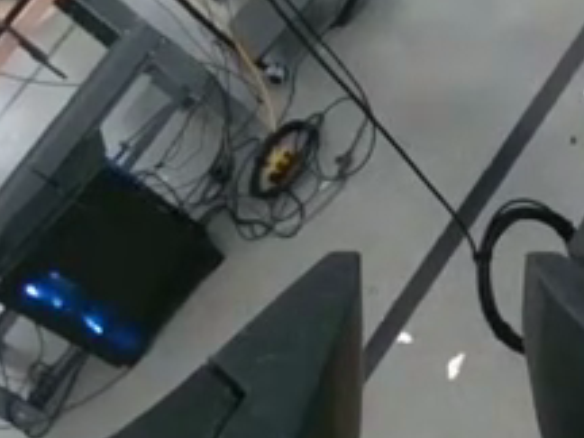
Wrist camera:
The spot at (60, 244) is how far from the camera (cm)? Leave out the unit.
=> 248.6
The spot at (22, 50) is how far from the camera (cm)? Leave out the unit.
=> 266.8
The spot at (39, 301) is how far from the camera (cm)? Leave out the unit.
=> 251.1
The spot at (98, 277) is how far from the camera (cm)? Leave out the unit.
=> 255.8
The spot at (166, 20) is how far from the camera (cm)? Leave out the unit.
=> 290.6
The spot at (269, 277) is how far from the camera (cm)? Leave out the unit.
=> 246.4
